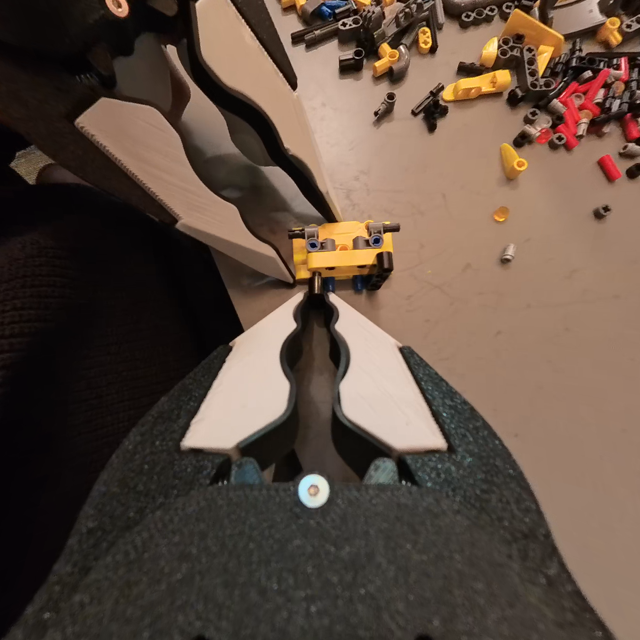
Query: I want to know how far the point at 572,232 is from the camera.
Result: 6.2 inches
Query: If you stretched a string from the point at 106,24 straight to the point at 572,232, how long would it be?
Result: 9.1 inches
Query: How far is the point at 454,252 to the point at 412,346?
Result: 2.4 inches
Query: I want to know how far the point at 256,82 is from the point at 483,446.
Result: 5.9 inches
